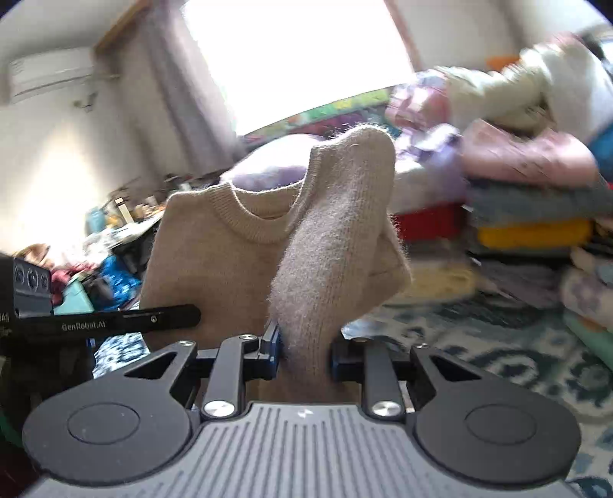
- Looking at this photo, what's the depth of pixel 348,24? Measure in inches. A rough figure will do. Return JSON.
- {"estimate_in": 53}
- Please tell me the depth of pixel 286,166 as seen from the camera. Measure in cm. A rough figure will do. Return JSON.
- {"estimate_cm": 134}
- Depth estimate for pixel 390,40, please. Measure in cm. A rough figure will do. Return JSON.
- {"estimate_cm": 135}
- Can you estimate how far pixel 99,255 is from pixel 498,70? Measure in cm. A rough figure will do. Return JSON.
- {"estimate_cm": 260}
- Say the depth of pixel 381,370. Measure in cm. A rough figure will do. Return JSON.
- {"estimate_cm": 7}
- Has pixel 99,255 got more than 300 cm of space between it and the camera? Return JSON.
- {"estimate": false}
